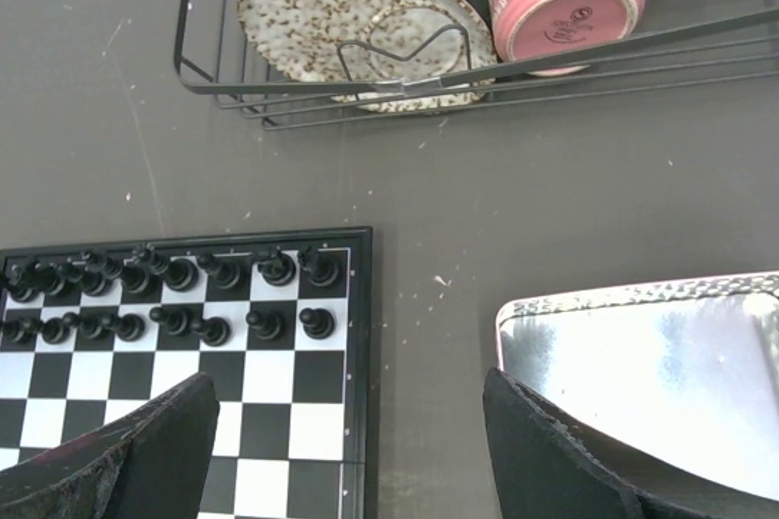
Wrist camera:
Measured left/right from the fingertips, the pink mug at <552, 3> sits 10.9 centimetres to the right.
Distance from the claw tips to the board at <286, 511> is estimated at 23.9 centimetres.
For the fingertips to be even with the speckled plate at <302, 6>, the arm must advance 28.9 centimetres.
Relative to the end effector, the speckled plate at <302, 6> falls on the left.
